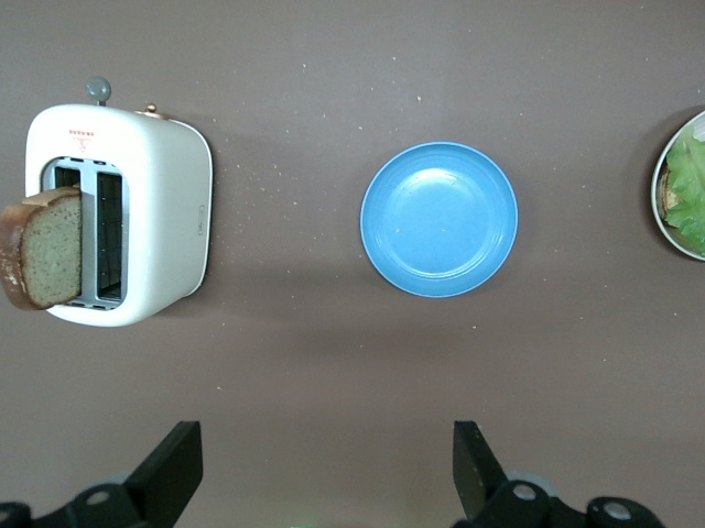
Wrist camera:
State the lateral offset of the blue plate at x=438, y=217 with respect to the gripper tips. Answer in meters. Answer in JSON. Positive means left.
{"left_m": -0.117}

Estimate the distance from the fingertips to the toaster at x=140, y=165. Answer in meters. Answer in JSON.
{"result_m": 0.351}

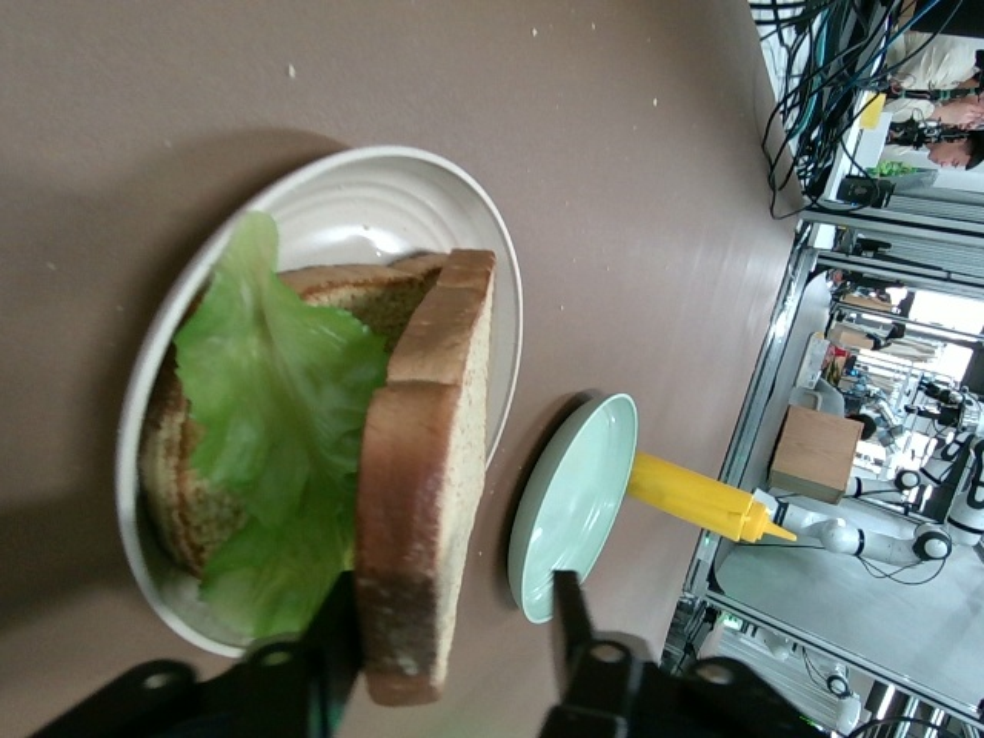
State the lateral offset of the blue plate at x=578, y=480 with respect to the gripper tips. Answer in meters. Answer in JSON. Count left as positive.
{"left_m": -0.082}

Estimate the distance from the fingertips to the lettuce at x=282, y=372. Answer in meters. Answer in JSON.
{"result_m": 0.085}

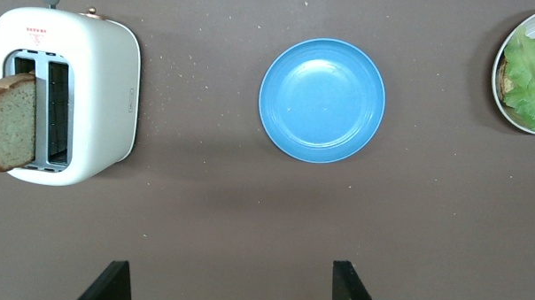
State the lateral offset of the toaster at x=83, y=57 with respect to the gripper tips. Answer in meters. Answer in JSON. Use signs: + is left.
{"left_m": 0.195}

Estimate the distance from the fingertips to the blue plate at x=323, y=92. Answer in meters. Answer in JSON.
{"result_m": 0.433}

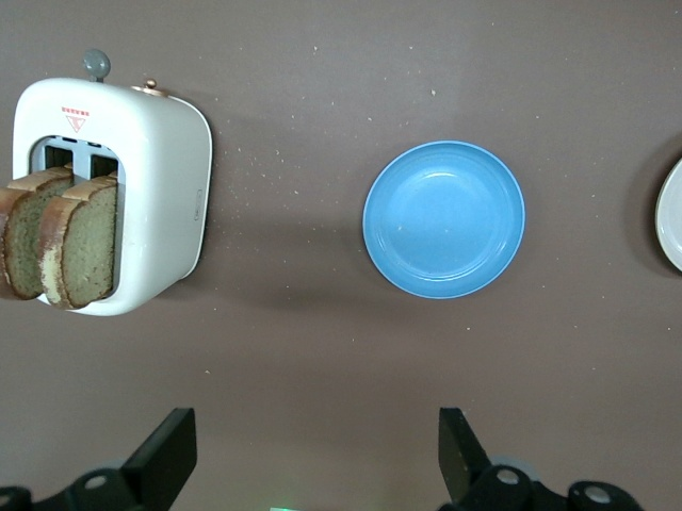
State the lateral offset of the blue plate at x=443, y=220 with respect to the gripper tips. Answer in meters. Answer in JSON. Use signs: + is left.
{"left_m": -0.136}

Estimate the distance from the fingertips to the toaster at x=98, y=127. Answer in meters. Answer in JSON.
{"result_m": 0.335}

